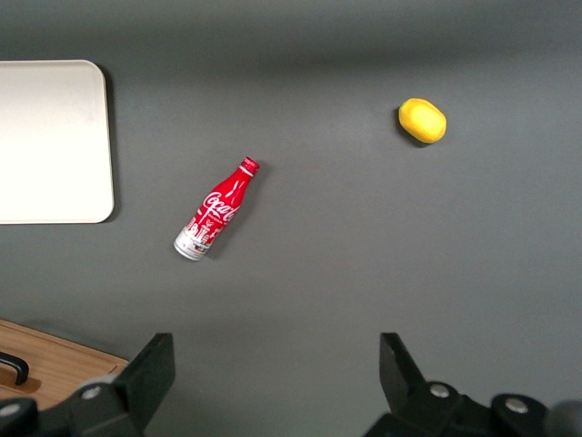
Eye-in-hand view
> how much behind point (x=449, y=395) is point (x=182, y=292)
20.8 inches.
> What's the camera's distance to point (x=285, y=340)?
24.7 inches.
> What is the depth value of point (x=399, y=258)?
23.9 inches.
> Camera-to-point (x=561, y=187) range?
23.3 inches.
